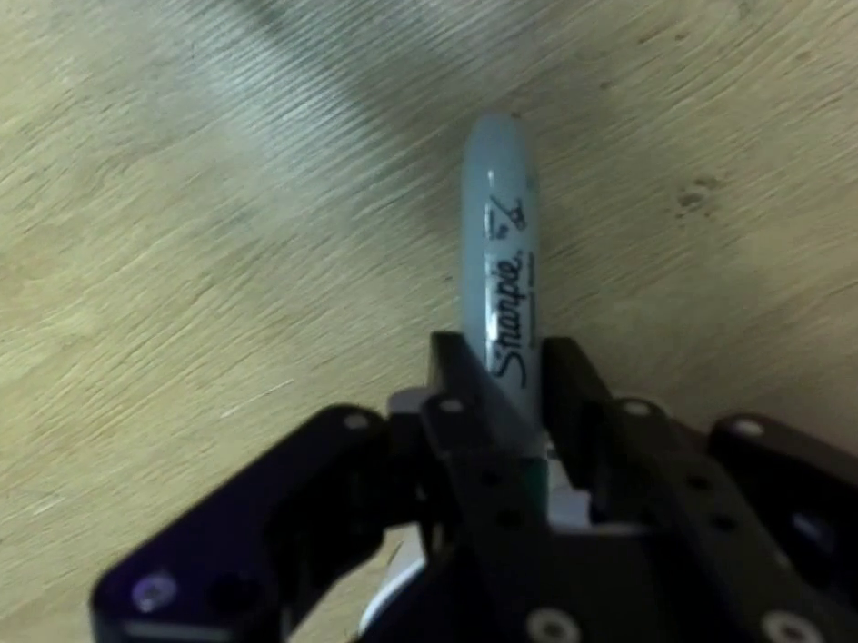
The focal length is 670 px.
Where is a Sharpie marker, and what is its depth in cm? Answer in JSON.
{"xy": [501, 226], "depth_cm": 16.4}
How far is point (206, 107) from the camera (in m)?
0.315
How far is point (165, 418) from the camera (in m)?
0.342
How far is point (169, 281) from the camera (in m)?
0.330
